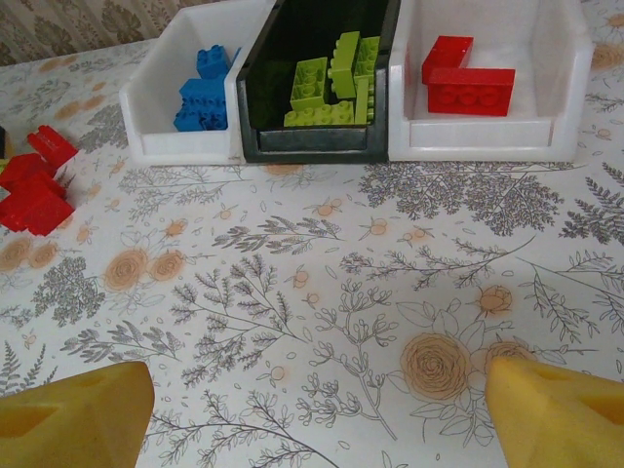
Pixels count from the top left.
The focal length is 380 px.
the white bin @ <538, 38> relative to the jaws, all three axes please
Use inches. Answer: The move is 7.4 in to the right, 3.4 in up and 11.1 in forward.
Compute the x-y correction (tool frame, no approach) needed to point the gripper at the small blue brick @ <213, 62>. Use inches. Answer: Go 4.2 in to the left and 2.6 in up.
Robot, how far forward along the tool axis is the small blue brick @ <213, 62> from your fingertips (inches)? Answer: Close to 14.7 in.
